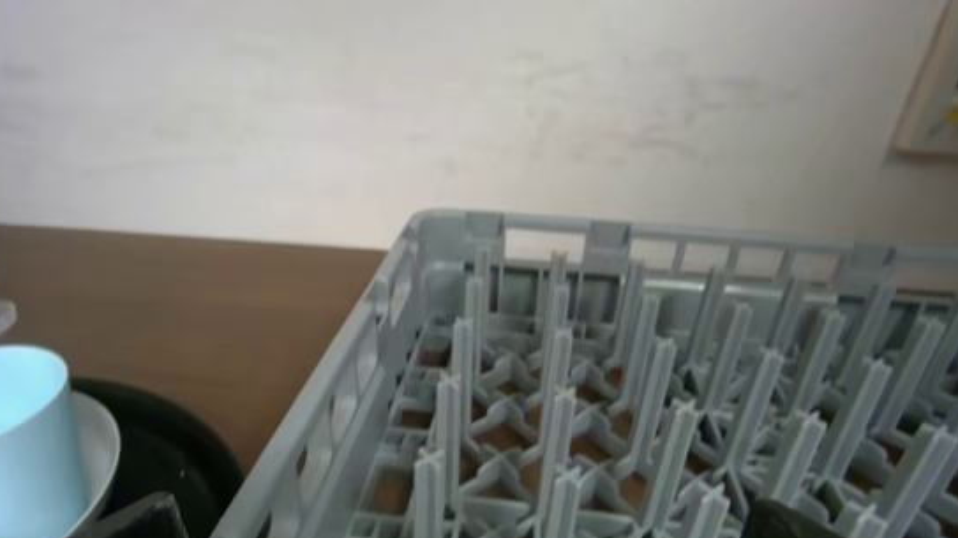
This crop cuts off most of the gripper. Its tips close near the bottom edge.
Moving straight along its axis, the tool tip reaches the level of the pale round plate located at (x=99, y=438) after 18 centimetres.
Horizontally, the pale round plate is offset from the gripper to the left.
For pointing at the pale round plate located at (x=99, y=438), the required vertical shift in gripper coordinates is down.
